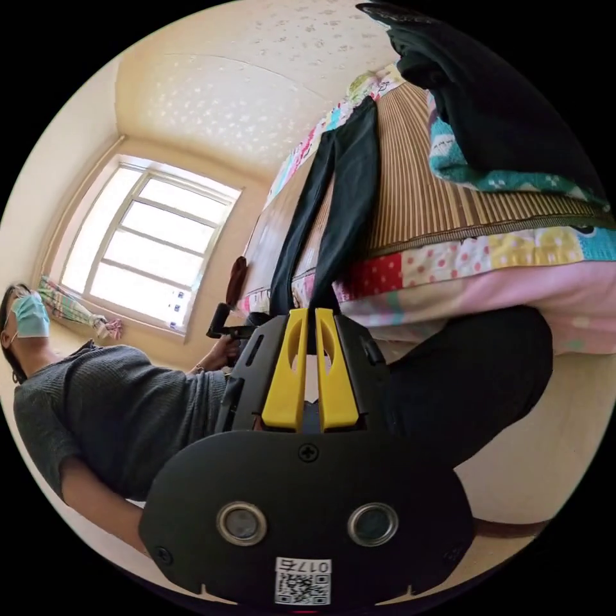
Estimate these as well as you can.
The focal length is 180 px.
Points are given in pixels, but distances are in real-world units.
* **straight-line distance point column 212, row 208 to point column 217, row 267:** 0.82 m
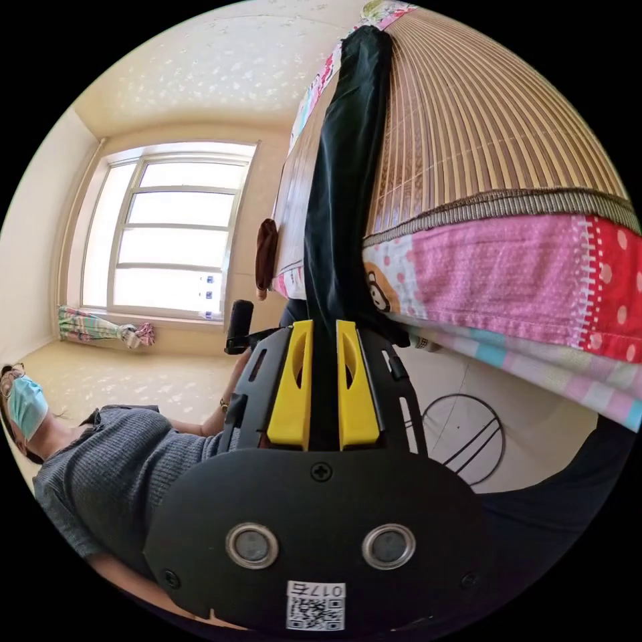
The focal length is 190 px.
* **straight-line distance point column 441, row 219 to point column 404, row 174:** 0.07 m
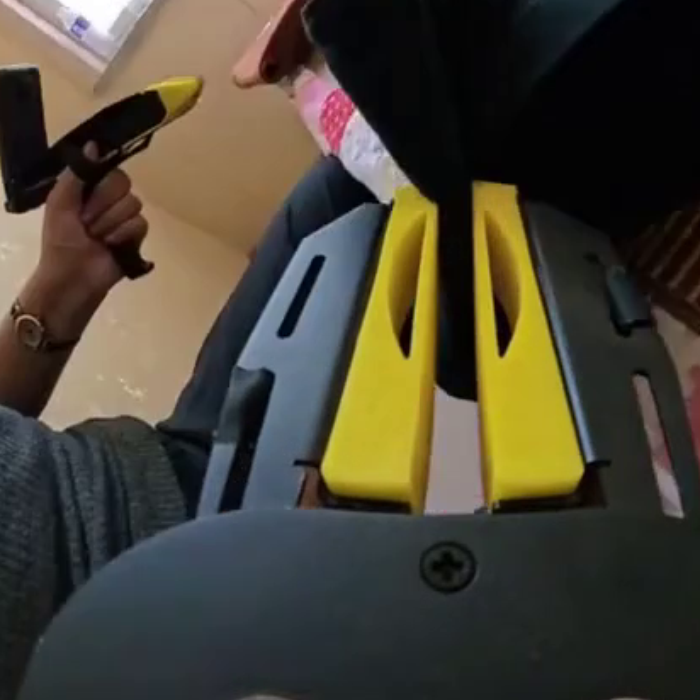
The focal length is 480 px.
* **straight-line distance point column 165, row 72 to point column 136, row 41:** 0.14 m
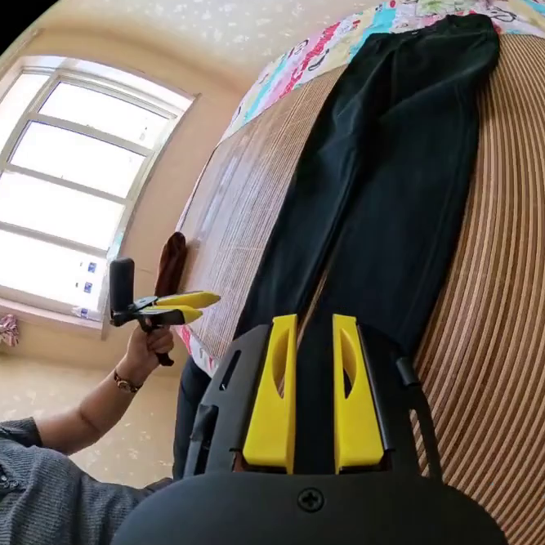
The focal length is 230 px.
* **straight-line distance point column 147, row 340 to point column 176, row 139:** 1.57 m
